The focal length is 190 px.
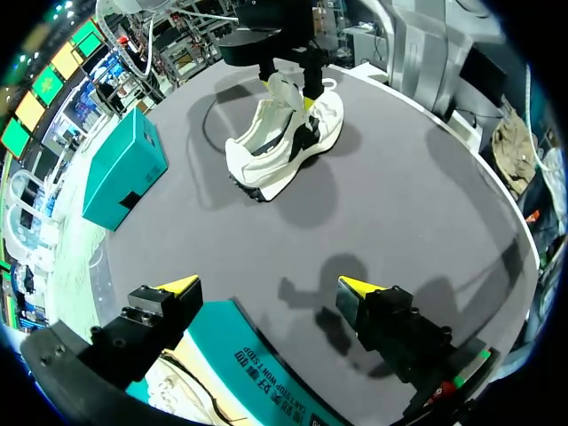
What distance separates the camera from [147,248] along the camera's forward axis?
14.74 inches

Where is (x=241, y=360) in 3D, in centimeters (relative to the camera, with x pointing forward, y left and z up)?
(17.1, 4.4, -17.9)

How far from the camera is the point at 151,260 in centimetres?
35.8

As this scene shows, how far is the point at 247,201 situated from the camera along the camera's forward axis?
0.35 metres

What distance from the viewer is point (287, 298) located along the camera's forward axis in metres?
0.27

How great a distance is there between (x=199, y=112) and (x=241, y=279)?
1.823 feet

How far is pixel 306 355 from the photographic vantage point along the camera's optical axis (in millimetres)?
225

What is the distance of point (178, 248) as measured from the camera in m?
0.35

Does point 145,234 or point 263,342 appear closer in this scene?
point 263,342

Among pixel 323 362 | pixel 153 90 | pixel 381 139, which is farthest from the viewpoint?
pixel 153 90

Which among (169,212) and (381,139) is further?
(169,212)

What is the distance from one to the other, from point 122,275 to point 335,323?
1.767 ft

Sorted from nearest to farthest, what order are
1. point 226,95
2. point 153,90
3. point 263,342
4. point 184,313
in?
1. point 184,313
2. point 263,342
3. point 226,95
4. point 153,90

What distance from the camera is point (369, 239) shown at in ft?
0.89

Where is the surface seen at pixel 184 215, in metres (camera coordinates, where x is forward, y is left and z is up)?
(0.378, 0.207, -0.006)

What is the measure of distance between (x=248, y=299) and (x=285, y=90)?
1.116 feet

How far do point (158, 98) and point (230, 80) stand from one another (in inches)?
91.63

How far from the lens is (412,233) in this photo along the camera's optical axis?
0.25m

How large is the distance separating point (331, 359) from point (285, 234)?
0.22 metres

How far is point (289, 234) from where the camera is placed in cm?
30.7

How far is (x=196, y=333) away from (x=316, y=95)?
0.33 m

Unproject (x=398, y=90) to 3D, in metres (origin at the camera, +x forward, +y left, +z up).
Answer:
(0.568, -0.533, 0.536)

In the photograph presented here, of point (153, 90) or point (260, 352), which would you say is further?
point (153, 90)
